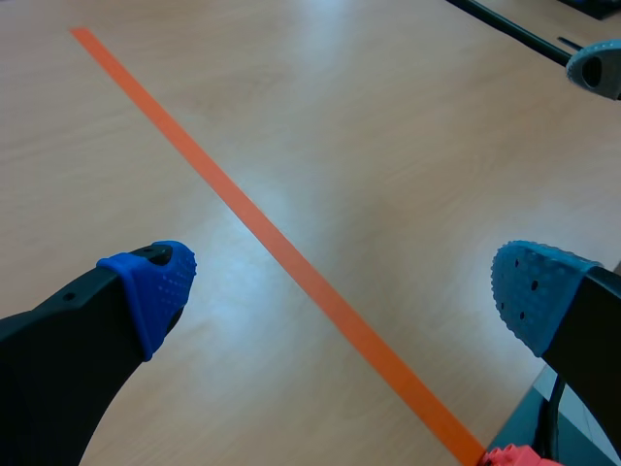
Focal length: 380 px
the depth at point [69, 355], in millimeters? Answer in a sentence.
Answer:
The range from the camera to point [69, 355] is 71 mm.
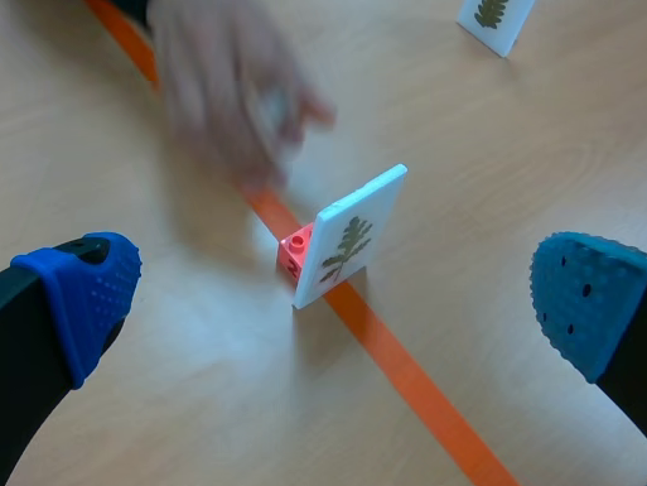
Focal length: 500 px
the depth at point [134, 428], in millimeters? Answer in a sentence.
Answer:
The range from the camera to point [134, 428] is 248 mm.
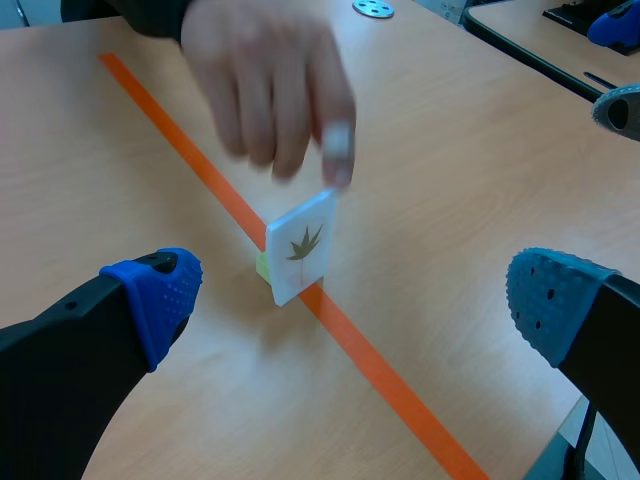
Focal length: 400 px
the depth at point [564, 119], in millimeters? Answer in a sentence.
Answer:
The range from the camera to point [564, 119] is 522 mm.
